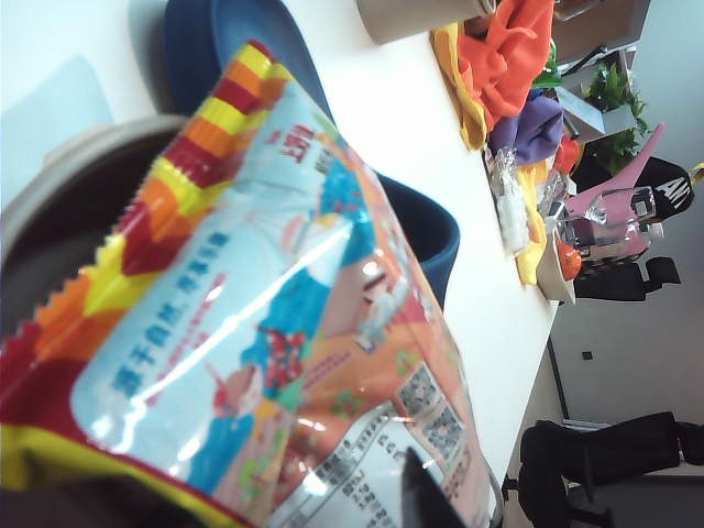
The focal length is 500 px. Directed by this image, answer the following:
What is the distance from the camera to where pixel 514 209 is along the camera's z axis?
2.484ft

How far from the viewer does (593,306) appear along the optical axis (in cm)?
396.1

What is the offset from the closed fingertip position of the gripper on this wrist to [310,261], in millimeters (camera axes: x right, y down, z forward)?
(-1, -39, 8)

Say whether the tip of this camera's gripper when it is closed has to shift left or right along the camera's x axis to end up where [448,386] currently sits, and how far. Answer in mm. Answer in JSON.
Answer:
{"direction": "right", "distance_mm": 34}

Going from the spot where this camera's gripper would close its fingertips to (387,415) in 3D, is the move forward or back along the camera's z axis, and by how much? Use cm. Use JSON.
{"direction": "forward", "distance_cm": 3.4}

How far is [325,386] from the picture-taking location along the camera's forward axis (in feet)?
0.362

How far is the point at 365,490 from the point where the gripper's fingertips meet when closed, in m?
0.035

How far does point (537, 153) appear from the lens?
0.824 meters

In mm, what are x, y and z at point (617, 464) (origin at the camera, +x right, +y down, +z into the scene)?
(1097, 855, 2150)

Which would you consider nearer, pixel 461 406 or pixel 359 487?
pixel 359 487

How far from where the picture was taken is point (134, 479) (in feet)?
0.226

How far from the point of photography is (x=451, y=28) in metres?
0.597

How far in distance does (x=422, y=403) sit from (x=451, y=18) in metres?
0.371

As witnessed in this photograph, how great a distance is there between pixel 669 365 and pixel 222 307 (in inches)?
173.51

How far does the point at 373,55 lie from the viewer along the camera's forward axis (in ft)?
1.421

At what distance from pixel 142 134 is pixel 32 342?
0.249 ft

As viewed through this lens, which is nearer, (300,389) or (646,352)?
(300,389)

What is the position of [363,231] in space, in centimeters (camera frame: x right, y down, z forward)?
(0.0, -0.8, 12.1)

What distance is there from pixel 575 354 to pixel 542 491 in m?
2.170

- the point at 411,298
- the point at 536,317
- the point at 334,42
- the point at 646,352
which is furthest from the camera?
the point at 646,352

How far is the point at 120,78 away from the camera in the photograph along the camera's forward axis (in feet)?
0.638

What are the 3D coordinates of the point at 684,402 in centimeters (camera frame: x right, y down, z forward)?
(243.8, 103.2, 378.0)

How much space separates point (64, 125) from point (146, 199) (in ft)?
0.335

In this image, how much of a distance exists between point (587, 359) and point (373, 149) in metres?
4.246

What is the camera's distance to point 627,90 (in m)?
1.307

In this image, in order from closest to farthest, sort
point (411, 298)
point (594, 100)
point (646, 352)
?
1. point (411, 298)
2. point (594, 100)
3. point (646, 352)
